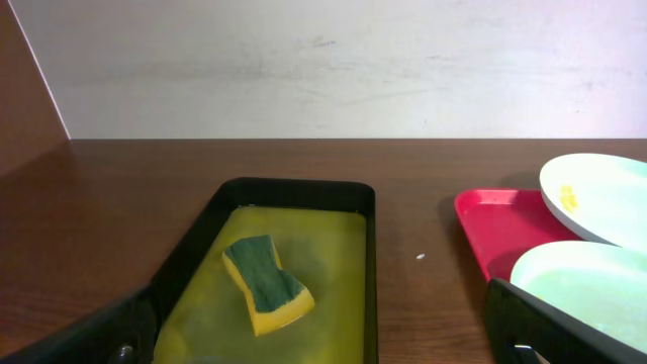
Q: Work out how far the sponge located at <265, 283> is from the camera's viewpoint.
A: Approximately 0.281 meters
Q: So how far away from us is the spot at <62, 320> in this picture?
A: Approximately 0.285 meters
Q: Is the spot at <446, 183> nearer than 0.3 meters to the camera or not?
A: No
